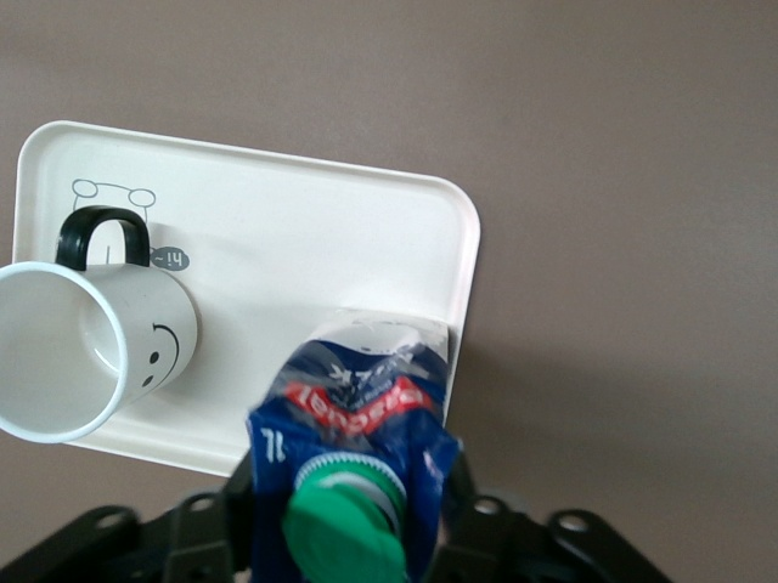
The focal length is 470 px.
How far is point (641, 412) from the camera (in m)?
0.307
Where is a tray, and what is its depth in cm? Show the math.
Pixel: (276, 242)
Endpoints: (207, 472), (256, 151)
Span in pixels = √((256 − 207)² + (472 − 151)²) = 325 px
Real span ≈ 22.4 cm
Depth = focal length × real span ÷ span in pixels = 470 × 22.4 ÷ 325 = 32.4 cm
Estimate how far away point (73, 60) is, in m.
0.308
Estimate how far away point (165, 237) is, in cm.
31.5
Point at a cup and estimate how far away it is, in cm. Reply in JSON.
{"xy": [95, 337], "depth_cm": 31.7}
